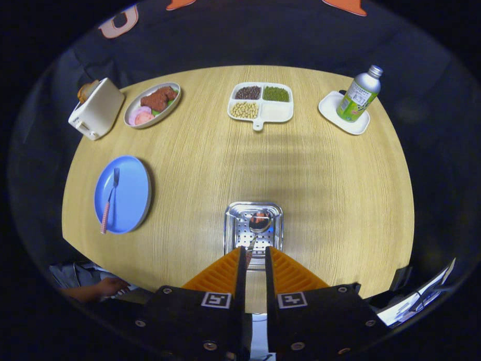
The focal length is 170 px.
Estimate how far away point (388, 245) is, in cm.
27.9
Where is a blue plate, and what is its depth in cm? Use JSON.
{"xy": [130, 205], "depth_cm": 32.1}
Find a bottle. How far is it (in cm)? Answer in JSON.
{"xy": [359, 94], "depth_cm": 27.0}
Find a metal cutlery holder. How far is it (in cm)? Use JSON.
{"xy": [236, 231], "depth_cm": 30.1}
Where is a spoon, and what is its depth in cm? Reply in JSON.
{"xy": [259, 223], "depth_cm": 30.0}
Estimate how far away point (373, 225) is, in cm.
29.7
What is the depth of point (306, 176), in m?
0.336
